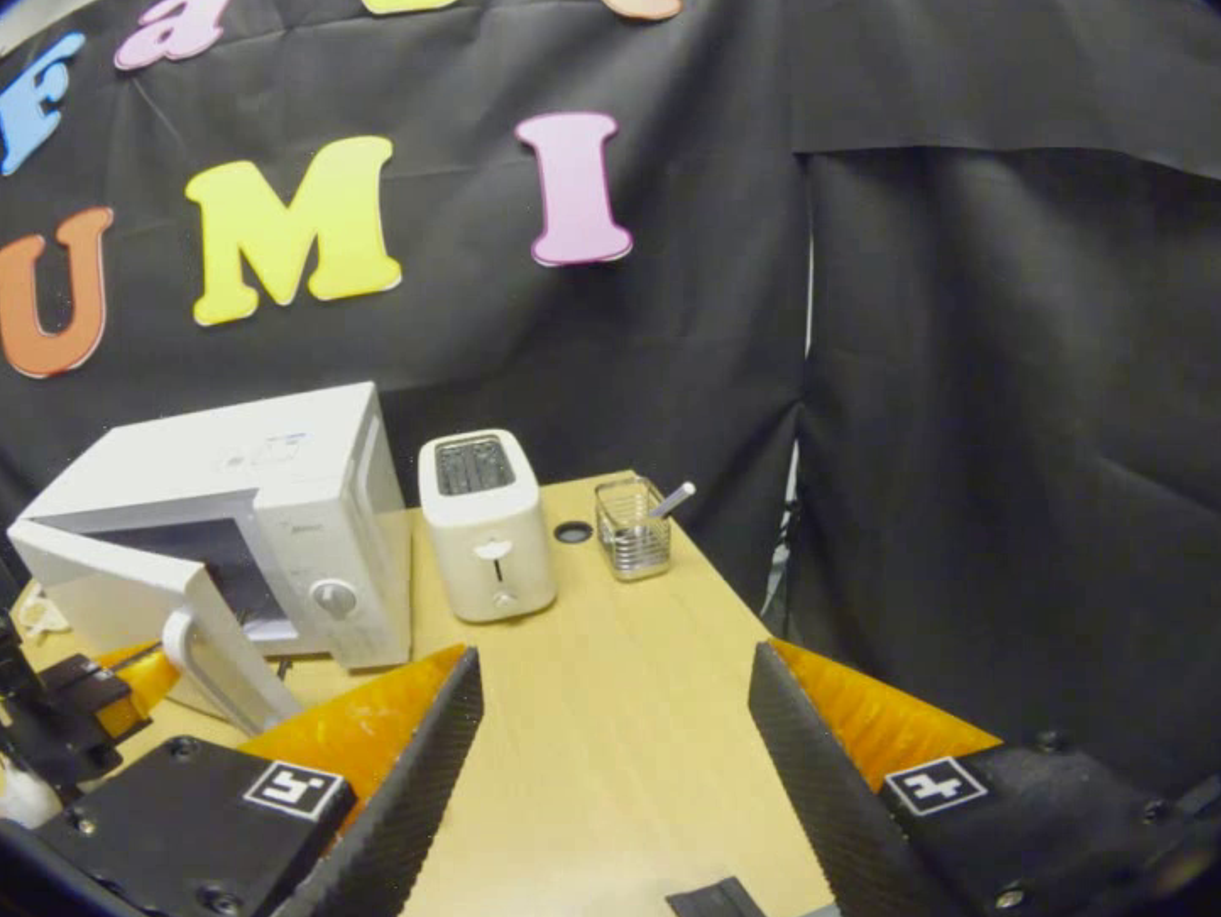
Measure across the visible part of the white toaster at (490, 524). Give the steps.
Physical span ~ 11.1 cm
Endpoints: (432, 536), (541, 514)
Span in pixels = sqrt((541 - 432)**2 + (536 - 514)**2) = 111 px
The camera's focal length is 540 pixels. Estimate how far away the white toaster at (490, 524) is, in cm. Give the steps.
Distance from the camera = focal length * physical span / span in pixels = 540 * 11.1 / 111 = 54.0 cm
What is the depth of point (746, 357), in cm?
95.4
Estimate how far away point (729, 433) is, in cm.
100.3
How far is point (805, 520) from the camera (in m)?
1.089
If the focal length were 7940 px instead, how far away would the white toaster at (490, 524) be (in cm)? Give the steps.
Distance from the camera = focal length * physical span / span in pixels = 7940 * 11.1 / 111 = 794.0 cm
